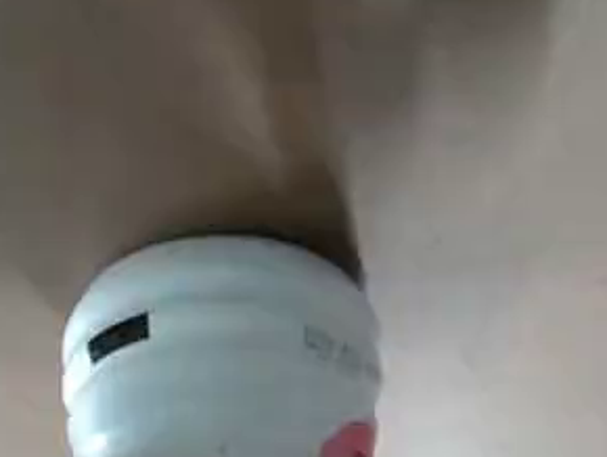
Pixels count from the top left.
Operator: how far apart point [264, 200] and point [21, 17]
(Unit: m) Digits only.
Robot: 0.051
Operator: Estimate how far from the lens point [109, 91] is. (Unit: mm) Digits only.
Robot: 117
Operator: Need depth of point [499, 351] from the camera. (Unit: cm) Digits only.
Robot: 19.3
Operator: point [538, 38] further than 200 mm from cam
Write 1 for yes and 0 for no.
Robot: 0
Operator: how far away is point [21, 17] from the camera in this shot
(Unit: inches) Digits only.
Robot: 4.1
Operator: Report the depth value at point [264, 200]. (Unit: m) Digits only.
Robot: 0.140
